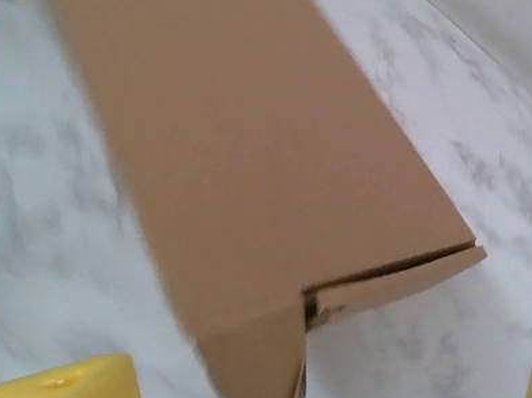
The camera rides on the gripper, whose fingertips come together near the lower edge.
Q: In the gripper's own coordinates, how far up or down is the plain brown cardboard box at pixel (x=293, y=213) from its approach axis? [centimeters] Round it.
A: You'd move 3 cm down.
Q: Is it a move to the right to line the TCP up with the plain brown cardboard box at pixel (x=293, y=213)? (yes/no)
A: No.
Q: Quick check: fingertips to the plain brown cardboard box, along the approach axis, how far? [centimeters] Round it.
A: Around 13 cm to go.
